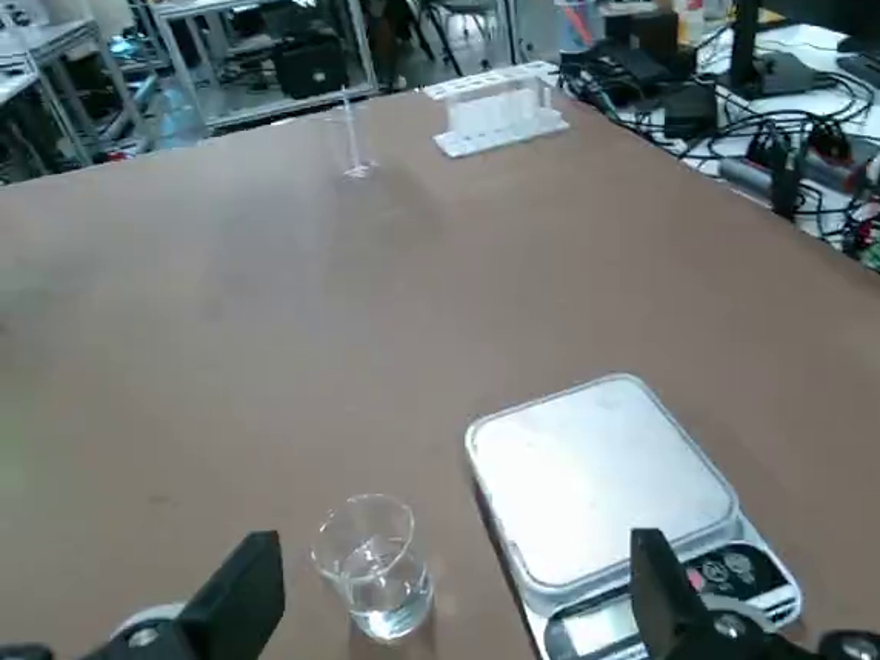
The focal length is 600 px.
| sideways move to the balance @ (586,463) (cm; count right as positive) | +7 |
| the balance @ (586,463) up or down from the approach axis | down |
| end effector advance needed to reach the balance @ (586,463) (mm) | 236 |
